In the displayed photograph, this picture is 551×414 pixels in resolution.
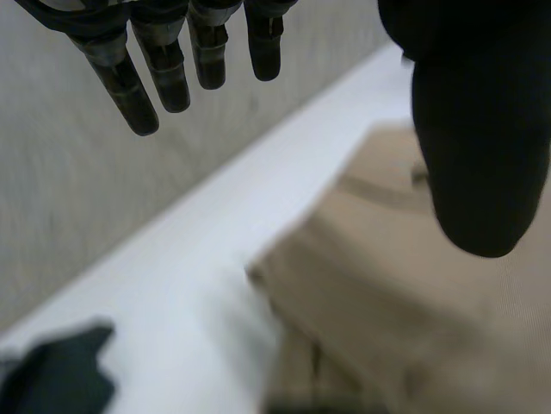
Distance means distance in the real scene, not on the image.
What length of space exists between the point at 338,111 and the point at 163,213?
0.373 metres

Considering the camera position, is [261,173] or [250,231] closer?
[250,231]

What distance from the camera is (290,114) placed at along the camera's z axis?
738 mm

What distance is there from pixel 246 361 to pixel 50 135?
1.589ft

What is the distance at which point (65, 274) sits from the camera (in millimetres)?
568

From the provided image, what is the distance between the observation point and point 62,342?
309 millimetres

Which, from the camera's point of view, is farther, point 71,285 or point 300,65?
point 300,65

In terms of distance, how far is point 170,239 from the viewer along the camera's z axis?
513 mm

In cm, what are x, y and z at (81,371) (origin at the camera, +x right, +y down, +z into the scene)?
(-16.6, 13.7, 28.5)

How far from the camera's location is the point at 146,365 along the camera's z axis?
0.980 feet

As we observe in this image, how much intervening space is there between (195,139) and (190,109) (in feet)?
0.182

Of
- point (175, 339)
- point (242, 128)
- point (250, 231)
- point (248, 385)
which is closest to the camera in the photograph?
point (248, 385)

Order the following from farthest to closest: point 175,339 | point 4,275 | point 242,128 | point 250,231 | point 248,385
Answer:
1. point 242,128
2. point 4,275
3. point 250,231
4. point 175,339
5. point 248,385

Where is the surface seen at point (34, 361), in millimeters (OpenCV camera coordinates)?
(-210, 132, 291)

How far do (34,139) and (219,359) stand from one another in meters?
0.466

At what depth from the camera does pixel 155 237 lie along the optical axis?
1.816 feet

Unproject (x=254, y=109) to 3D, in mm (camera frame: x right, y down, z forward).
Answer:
(-45, -204, 691)

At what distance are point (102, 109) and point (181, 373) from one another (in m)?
0.460

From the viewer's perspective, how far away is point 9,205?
511 mm

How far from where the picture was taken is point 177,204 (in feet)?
2.097

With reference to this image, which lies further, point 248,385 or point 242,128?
point 242,128

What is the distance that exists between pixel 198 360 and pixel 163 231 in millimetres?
321

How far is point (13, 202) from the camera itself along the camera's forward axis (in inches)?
20.20
